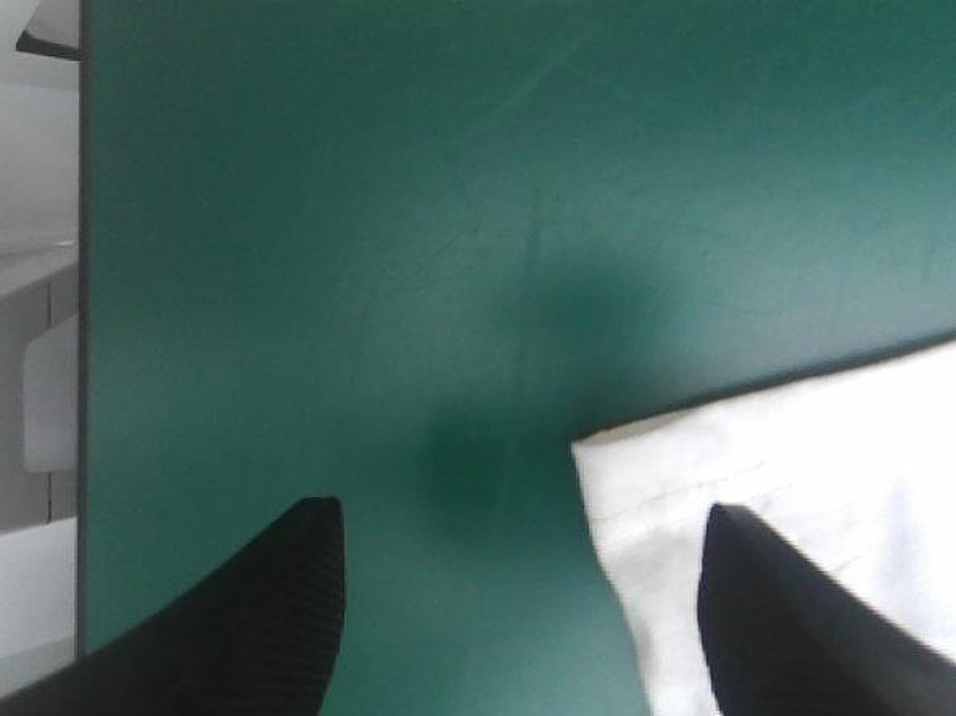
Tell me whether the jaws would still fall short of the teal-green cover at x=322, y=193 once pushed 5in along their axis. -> No.
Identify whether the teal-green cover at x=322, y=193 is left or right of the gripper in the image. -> Left.
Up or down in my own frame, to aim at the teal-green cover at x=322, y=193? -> Up.
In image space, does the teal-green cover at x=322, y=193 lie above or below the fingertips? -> Above.
